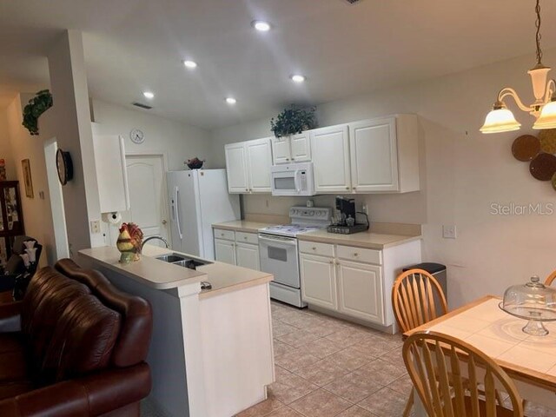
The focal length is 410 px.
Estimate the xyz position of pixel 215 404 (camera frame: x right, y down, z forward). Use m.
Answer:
(-0.39, 1.24, 2.60)

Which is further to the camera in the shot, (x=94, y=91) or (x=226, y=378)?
(x=94, y=91)

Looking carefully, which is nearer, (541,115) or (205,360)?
(541,115)

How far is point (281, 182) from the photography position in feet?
16.3

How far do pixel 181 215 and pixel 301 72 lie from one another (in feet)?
9.83

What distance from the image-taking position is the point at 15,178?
24.1ft

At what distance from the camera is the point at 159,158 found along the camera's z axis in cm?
636

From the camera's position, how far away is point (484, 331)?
1.96 metres

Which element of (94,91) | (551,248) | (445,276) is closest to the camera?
(551,248)

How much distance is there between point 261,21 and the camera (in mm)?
2945

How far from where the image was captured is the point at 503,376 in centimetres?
136

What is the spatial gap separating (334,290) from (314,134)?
1.68 m

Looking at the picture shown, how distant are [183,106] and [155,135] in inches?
36.9

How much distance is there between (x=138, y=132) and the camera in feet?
20.0

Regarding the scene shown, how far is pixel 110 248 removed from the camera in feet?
12.0

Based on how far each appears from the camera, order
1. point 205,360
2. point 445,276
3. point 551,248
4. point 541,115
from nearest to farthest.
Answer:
point 541,115 → point 205,360 → point 551,248 → point 445,276

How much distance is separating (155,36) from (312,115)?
77.9 inches

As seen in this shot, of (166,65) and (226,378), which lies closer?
(226,378)

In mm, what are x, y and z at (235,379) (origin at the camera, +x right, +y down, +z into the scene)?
(-275, 1115, 2693)

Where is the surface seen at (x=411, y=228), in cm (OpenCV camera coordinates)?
(132, 20, 407)

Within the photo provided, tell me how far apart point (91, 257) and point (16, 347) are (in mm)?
794

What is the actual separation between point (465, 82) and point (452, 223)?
124 centimetres

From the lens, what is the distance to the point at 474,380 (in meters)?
1.46
